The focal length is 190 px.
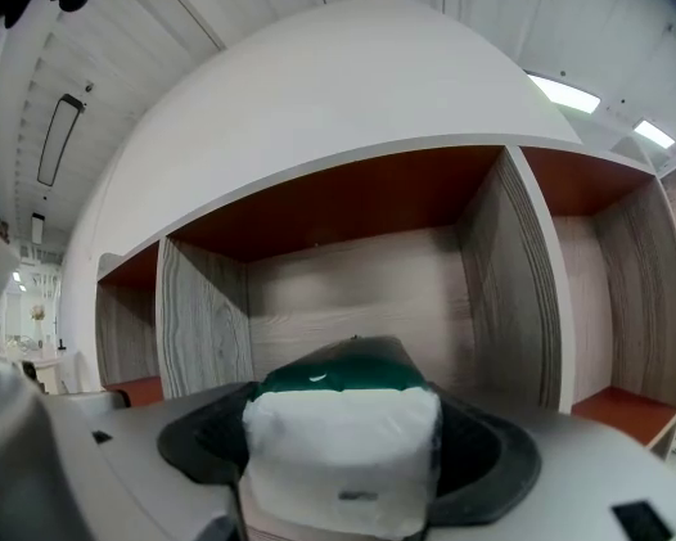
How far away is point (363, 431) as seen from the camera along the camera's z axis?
55 millimetres

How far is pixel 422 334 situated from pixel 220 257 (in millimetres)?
267

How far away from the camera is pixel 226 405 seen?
5.6 cm

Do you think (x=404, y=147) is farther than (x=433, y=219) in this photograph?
No

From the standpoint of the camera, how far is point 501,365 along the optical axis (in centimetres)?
13.0

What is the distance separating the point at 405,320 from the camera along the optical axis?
213 millimetres

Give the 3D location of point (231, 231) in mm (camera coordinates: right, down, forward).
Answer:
(-109, -41, 186)

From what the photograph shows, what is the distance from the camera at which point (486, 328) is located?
161 mm

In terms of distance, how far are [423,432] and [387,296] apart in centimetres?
17.4

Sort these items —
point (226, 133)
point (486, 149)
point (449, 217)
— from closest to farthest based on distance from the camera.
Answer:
point (486, 149), point (449, 217), point (226, 133)

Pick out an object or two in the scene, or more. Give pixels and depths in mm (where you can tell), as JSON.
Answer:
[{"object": "divider", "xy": [515, 285], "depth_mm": 113}, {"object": "pack", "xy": [342, 464], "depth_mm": 52}, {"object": "red floor", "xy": [623, 414]}, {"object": "shelf", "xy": [347, 279], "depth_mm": 239}]

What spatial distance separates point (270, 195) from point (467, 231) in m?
0.196

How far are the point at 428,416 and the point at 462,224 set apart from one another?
206mm

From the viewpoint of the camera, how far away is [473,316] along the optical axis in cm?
19.0

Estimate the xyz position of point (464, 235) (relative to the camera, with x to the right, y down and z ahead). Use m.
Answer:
(0.141, -0.041, 0.196)

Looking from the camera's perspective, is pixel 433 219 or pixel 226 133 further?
pixel 226 133

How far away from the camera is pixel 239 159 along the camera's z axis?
0.348m

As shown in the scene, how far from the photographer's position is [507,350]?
12.4cm
